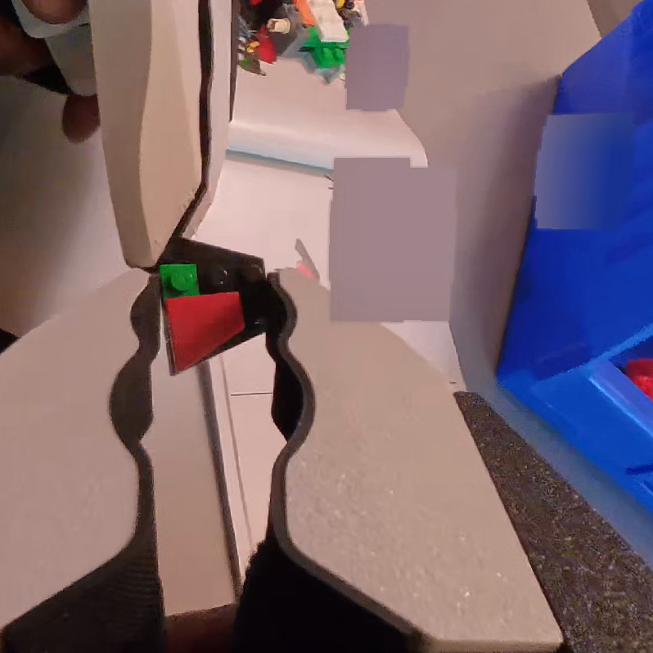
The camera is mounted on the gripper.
How far back from the lens is pixel 150,241, in cm? Leave out the unit.
13.0
I want to know how far the green plate at pixel 177,279 is from the camera. Answer in cm. Leave out the unit.
13.6
The green plate at pixel 177,279 is how far from pixel 79,563, in cm? Leave out the unit.
7.8
Pixel 352,398 from the small lego assembly at pixel 205,324, distance, in cm? Leave out the unit.
5.1
